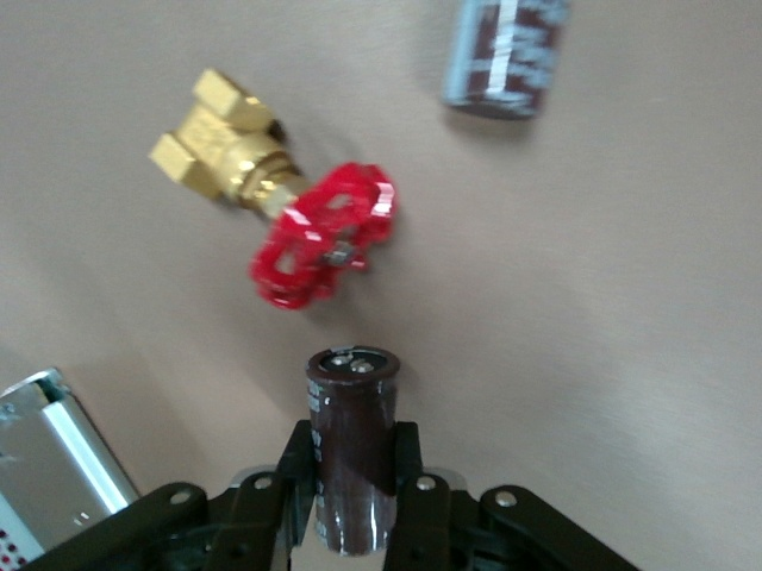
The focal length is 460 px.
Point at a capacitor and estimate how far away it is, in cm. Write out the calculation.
Location: (351, 446)
Endpoints: (314, 450), (393, 450)
Span in the image = 393 - 314 = 79 px
Real span: about 2.4 cm
Distance from the camera = focal length * real span / span in the image = 460 * 2.4 / 79 = 14.0 cm
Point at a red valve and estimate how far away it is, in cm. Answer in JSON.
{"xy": [324, 232], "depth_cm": 12.1}
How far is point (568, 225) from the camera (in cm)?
15.8
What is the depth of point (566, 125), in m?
0.151
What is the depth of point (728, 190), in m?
0.151
